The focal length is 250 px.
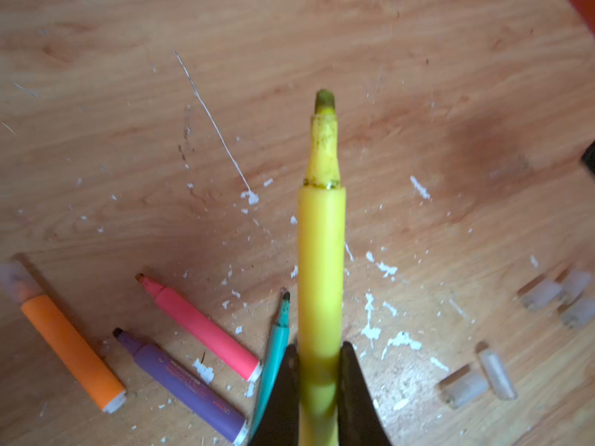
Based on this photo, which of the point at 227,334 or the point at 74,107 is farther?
the point at 74,107

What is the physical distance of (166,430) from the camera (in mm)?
200

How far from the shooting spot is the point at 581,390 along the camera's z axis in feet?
0.730

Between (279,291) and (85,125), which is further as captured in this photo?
(85,125)

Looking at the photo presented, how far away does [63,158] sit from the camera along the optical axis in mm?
240

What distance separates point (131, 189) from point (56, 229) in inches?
2.48

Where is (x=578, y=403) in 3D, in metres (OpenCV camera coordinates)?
(0.263, 0.158, 0.220)

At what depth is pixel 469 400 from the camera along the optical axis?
0.687 ft

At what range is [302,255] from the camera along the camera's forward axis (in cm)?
7.4

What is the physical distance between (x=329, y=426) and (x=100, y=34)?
37.8 centimetres

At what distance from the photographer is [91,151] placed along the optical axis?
243mm

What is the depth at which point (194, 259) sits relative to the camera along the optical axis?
22.8cm

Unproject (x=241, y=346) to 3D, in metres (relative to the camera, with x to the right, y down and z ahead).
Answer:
(-0.045, 0.095, 0.214)

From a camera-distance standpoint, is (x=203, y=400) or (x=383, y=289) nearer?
(x=203, y=400)

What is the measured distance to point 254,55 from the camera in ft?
0.917

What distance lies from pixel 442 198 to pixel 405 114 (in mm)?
99

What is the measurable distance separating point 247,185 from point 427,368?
227 mm

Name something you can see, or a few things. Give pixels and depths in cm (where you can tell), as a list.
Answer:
- green pen (278, 339): 20.6 cm
- pink pen (203, 328): 20.7 cm
- clear cap (13, 278)
- purple pen (183, 385): 19.7 cm
- bench (454, 97): 28.7 cm
- orange pen (71, 348): 19.8 cm
